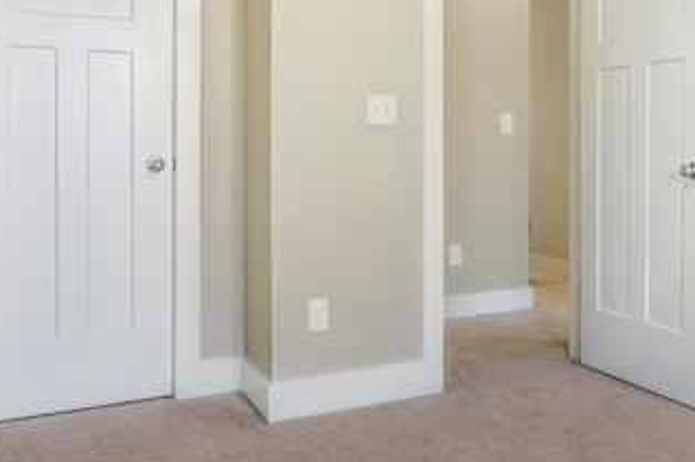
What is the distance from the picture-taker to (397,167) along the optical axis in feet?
9.64

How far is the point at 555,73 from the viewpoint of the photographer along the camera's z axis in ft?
18.1

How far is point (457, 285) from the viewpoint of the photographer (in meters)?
4.39

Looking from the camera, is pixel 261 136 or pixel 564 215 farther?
pixel 564 215

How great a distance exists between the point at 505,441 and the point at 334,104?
135 centimetres

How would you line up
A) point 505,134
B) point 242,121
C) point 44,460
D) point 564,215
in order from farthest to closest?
1. point 564,215
2. point 505,134
3. point 242,121
4. point 44,460

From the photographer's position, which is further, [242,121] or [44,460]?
[242,121]

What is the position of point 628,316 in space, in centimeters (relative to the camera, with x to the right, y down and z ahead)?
(116, 36, 302)

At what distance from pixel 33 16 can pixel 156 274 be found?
1046 millimetres

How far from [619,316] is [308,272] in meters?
1.31

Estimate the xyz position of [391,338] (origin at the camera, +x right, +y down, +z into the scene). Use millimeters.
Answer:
(184, 414, 3004)

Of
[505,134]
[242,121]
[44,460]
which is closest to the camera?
[44,460]

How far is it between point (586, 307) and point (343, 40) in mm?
1593

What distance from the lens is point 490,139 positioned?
14.3ft

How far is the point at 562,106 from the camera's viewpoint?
17.9 ft

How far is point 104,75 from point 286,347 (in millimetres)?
1217

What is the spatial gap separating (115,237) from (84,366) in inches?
18.9

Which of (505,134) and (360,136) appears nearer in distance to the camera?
(360,136)

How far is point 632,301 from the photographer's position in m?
2.98

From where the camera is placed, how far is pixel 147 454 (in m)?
2.58

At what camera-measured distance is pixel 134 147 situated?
2.98m

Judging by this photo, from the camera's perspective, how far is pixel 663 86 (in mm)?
2717

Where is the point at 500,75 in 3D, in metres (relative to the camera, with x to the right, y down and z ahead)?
(0.93, -0.94, 4.37)
